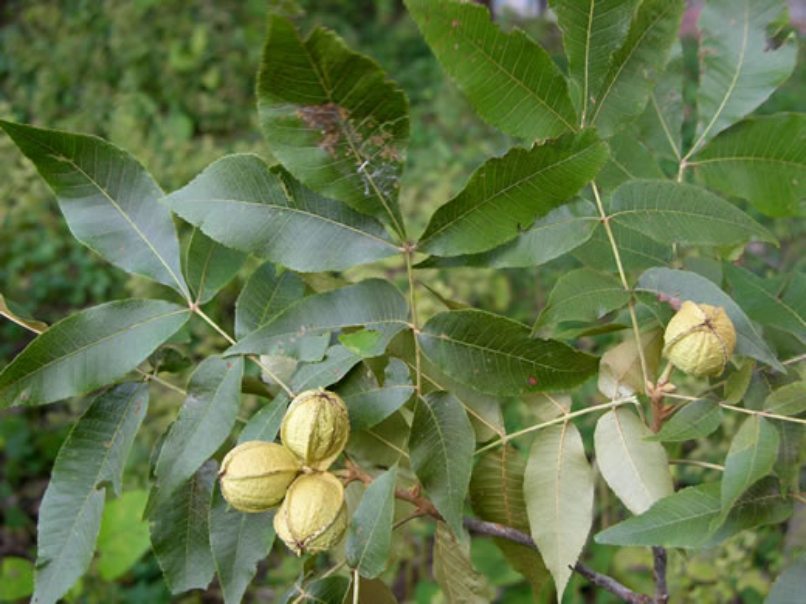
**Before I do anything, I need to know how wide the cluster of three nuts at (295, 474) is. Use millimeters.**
Maybe 57mm.

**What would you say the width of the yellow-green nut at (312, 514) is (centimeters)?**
Somewhere near 2.5cm.

